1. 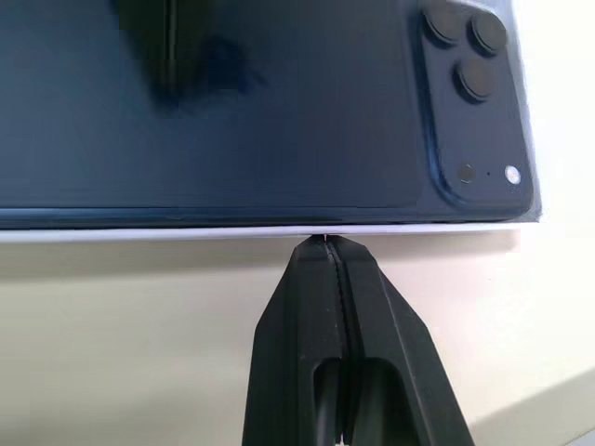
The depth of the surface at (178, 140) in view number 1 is 8.7 cm.
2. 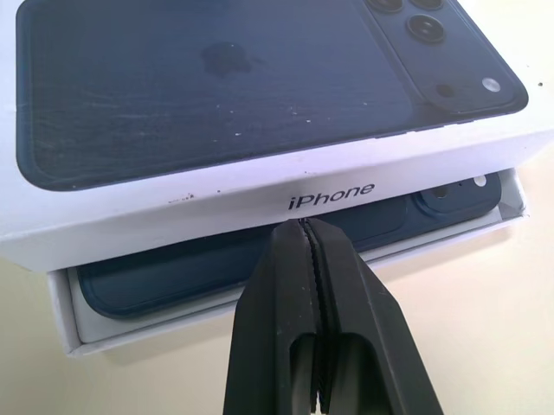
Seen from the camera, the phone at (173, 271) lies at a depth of 10.7 cm.
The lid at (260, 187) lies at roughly 8.5 cm from the camera.
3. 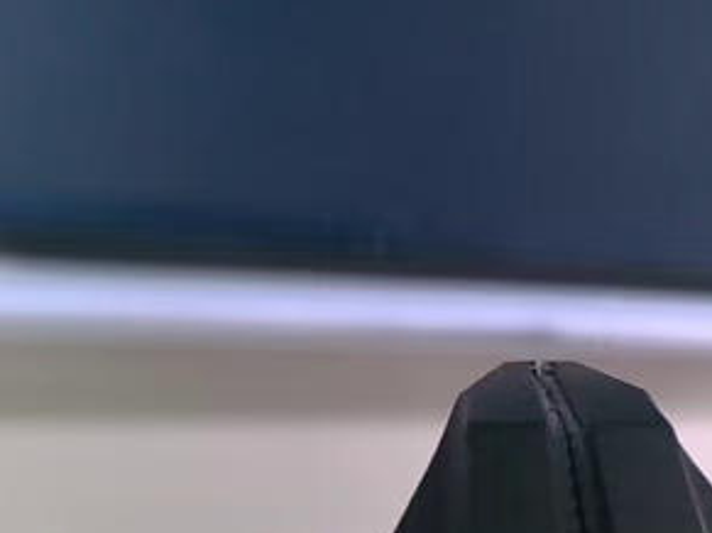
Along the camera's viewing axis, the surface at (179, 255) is 9.8 cm out.
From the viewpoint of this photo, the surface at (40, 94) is 9.8 cm away.
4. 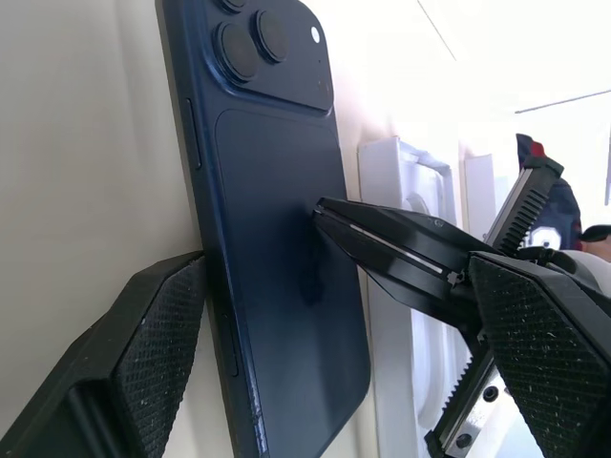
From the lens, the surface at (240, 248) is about 9.6 cm away.
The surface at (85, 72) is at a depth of 8.3 cm.
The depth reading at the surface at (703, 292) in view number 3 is 11.5 cm.
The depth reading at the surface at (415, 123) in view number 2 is 10.1 cm.
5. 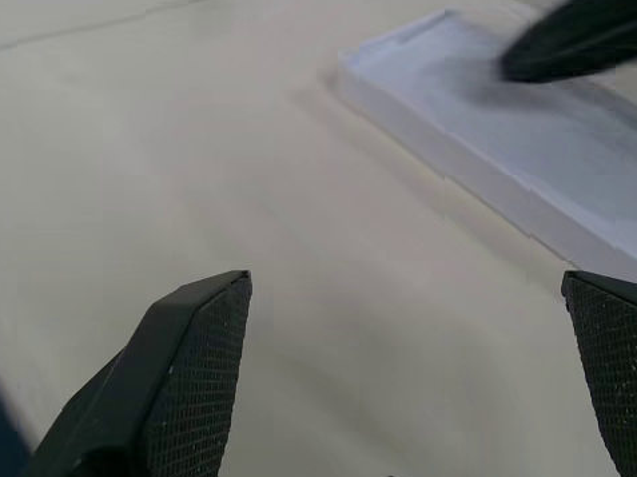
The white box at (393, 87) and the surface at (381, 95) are 0.8 cm apart.
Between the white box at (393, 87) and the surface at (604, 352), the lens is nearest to the surface at (604, 352).
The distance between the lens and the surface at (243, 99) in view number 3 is 10.0 cm.
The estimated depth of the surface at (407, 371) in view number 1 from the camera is 5.7 cm.
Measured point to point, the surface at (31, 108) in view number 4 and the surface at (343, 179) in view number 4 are 9.9 cm apart.
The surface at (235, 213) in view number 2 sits 9.2 cm from the camera.
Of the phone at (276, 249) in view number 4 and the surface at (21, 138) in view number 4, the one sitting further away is the phone at (276, 249) in view number 4.
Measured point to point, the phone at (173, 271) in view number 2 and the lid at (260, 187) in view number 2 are 4.3 cm apart.
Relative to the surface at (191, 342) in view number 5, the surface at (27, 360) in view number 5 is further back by 8.5 cm.
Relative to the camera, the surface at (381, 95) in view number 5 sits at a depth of 23.7 cm.
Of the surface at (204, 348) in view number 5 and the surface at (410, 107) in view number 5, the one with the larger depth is the surface at (410, 107) in view number 5.
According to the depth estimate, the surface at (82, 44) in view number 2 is 9.5 cm from the camera.
